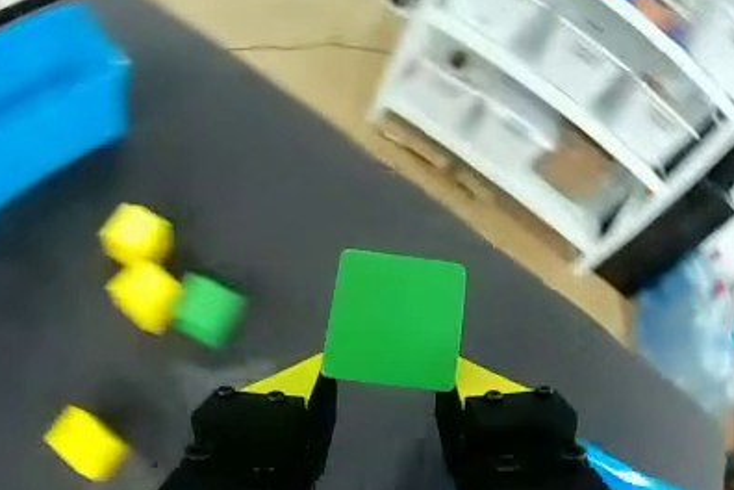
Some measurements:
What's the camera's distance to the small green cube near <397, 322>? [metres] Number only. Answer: 0.084
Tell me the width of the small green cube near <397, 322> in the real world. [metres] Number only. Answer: 0.030
